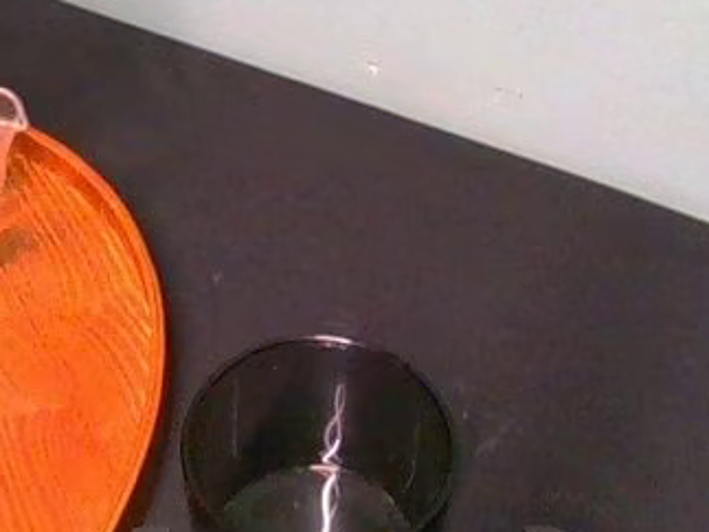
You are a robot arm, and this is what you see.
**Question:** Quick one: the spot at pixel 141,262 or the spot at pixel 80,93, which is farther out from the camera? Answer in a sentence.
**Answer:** Between the spot at pixel 80,93 and the spot at pixel 141,262, the object deeper in the scene is the spot at pixel 80,93.

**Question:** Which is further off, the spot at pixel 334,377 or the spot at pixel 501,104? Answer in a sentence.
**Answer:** In terms of distance to the camera, between the spot at pixel 334,377 and the spot at pixel 501,104 the larger belongs to the spot at pixel 501,104.

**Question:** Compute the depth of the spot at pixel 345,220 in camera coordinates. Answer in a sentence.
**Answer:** In camera coordinates, the spot at pixel 345,220 has a depth of 35.2 cm.

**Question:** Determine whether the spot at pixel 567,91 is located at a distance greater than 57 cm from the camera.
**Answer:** no

